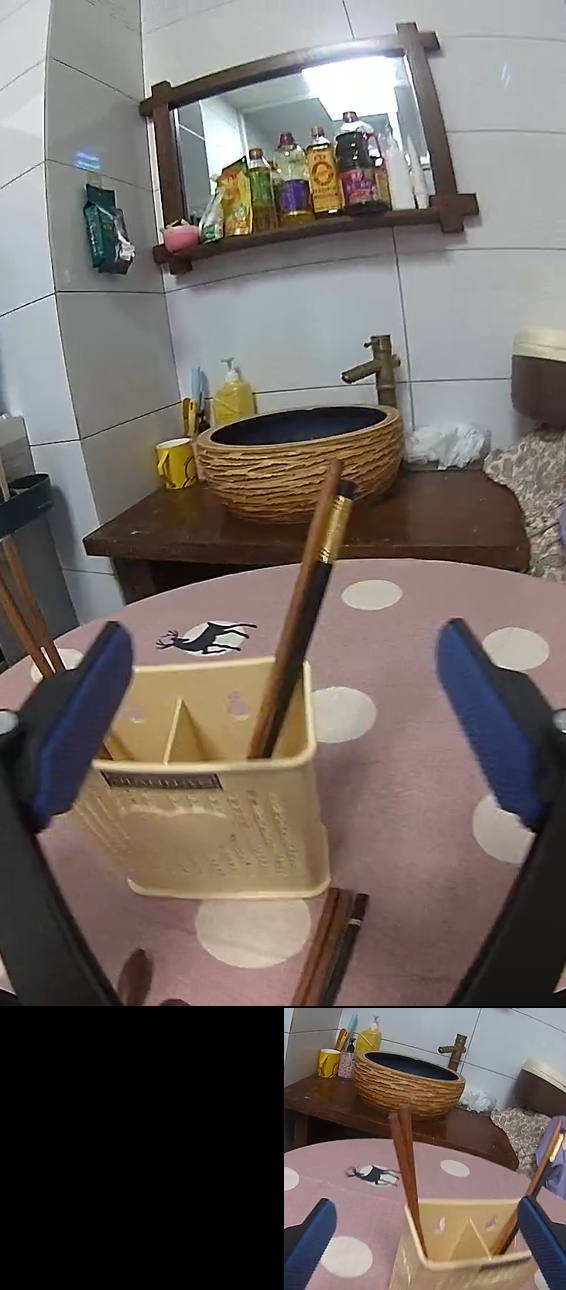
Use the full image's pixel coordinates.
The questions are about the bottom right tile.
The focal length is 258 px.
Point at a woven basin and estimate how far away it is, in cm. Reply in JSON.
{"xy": [410, 1089], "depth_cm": 71.2}
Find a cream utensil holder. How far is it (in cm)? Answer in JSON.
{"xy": [456, 1272], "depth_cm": 16.6}
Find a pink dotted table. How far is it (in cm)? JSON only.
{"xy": [328, 1170], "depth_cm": 45.6}
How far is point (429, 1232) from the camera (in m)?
0.231
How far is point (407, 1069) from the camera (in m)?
1.011
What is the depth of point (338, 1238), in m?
0.324
